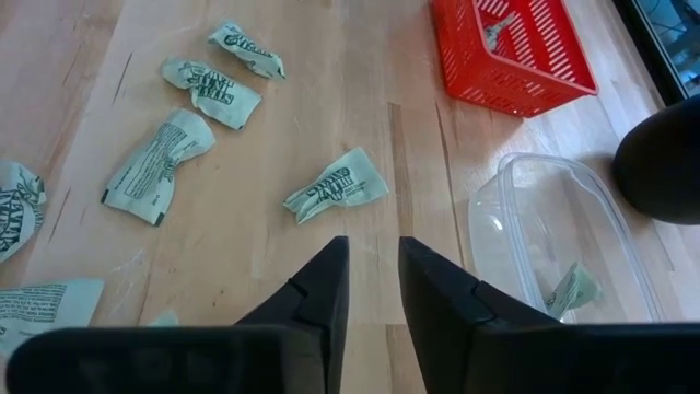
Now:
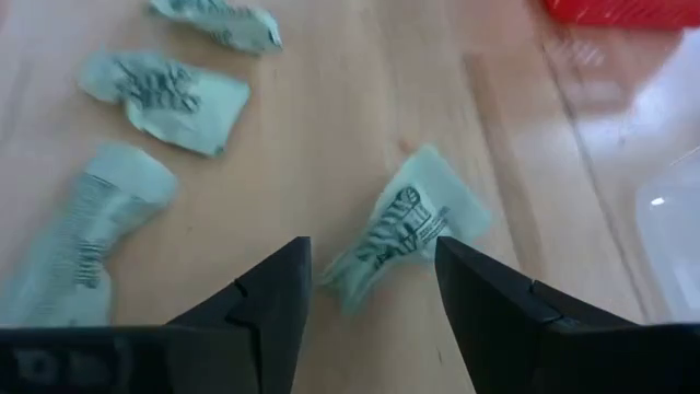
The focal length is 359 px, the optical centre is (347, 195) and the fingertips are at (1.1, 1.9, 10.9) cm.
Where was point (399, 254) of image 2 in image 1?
[331, 198]
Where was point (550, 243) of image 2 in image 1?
[418, 216]
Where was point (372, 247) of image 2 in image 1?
[316, 190]
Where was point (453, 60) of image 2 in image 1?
[382, 105]
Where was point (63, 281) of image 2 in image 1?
[154, 175]
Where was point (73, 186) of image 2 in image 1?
[159, 129]
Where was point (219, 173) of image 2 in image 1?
[238, 140]
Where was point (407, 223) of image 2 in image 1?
[338, 183]
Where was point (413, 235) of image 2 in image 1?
[341, 190]
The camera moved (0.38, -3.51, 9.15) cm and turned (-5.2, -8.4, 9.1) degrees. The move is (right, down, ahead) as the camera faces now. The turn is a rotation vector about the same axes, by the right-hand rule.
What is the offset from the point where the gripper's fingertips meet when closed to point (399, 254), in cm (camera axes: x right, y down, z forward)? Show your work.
Match in image 1: (331, 198)
Lens distortion: small
Without the rotation = (331, 198) rotated by (5.2, 8.4, -9.1) degrees = (382, 164)
Shift in y = 164 - 254 = -90 px
Pixels from centre = 164 - 195 = -31 px
Depth = (focal length * move down - pixels from centre * move ahead) / shift = (359 * (-3.51) - (-31) * 9.15) / (-90) = (-1260.09 - (-283.65)) / (-90) = -976.44 / (-90) = 10.8 cm
Right of the camera = (x - centre x) * depth / focal length = (399 - 347) * 10.8 / 359 = 1.6 cm
Down from the camera = (y - centre y) * depth / focal length = (254 - 195) * 10.8 / 359 = 1.8 cm
Offset = (right, down, depth) - fingertips = (1.6, 1.8, 10.8) - (1.1, 1.9, 10.9) = (0.5, -0.1, -0.1) cm
Is that point where the fingertips would close? yes
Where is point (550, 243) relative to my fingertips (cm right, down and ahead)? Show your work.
Match in image 1: (418, 216)
Lens distortion: small
Without the rotation = (418, 216) rotated by (5.2, 8.4, -9.1) degrees = (475, 167)
Shift in y = 167 - 243 = -76 px
Pixels from centre = 167 - 195 = -28 px
Depth = (focal length * move down - pixels from centre * move ahead) / shift = (359 * (-3.51) - (-28) * 9.15) / (-76) = (-1260.09 - (-256.2)) / (-76) = -1003.89 / (-76) = 13.2 cm
Right of the camera = (x - centre x) * depth / focal length = (550 - 347) * 13.2 / 359 = 7.5 cm
Down from the camera = (y - centre y) * depth / focal length = (243 - 195) * 13.2 / 359 = 1.8 cm
Offset = (right, down, depth) - fingertips = (7.5, 1.8, 13.2) - (1.1, 1.9, 10.9) = (6.4, -0.1, 2.3) cm
Is that point where the fingertips would close? no
